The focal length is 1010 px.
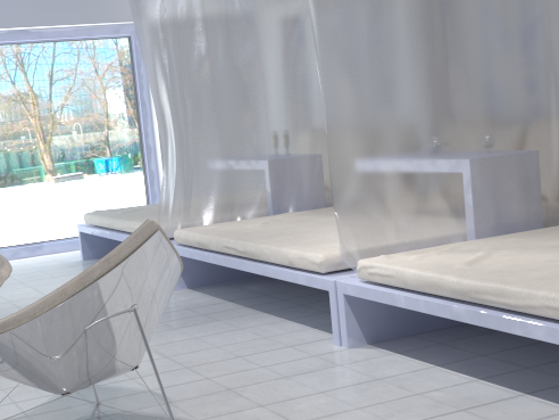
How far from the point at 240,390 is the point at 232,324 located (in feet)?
4.21

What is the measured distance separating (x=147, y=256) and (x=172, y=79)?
10.9 feet

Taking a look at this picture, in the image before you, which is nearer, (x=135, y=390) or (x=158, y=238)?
(x=158, y=238)

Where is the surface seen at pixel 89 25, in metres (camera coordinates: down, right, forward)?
(-1.66, -1.72, 9.11)

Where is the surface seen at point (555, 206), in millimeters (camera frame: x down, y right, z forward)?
(-15, 1358, 5007)

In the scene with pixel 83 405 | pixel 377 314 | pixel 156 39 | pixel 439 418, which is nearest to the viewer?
pixel 439 418

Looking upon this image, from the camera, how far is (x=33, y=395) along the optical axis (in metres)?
4.11

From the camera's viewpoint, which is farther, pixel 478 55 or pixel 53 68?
pixel 53 68

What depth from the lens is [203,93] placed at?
649cm

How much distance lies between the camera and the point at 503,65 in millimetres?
4812

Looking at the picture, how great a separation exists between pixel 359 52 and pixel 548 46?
41.6 inches

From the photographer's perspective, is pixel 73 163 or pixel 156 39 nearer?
pixel 156 39

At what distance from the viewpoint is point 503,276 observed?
11.8ft

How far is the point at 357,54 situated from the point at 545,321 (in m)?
1.65

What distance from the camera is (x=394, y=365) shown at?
4.05 metres

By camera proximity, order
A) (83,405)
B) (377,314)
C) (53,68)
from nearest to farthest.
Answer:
(83,405), (377,314), (53,68)

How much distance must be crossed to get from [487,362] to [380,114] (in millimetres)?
1218

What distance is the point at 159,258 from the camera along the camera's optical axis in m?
3.25

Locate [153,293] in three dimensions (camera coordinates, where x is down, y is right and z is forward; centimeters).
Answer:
(28, -42, 334)

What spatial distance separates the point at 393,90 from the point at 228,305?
1.79 metres

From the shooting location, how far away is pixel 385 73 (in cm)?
452

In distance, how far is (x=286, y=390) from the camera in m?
3.83

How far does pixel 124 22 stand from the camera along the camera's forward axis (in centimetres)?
913
